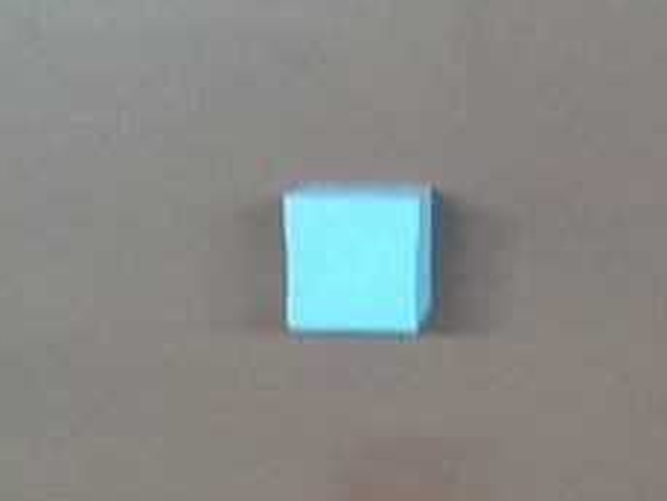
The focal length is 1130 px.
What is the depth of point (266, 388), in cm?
57.7
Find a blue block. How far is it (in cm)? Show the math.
Location: (356, 240)
Endpoints: (358, 184), (358, 330)
Size in the image = 330 − 184 = 146 px
Physical size ≈ 6.4 cm
Distance from the camera = focal length × physical size ÷ size in the image = 1130 × 6.4 ÷ 146 = 49.5 cm
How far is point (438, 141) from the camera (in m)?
0.54
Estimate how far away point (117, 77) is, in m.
0.54
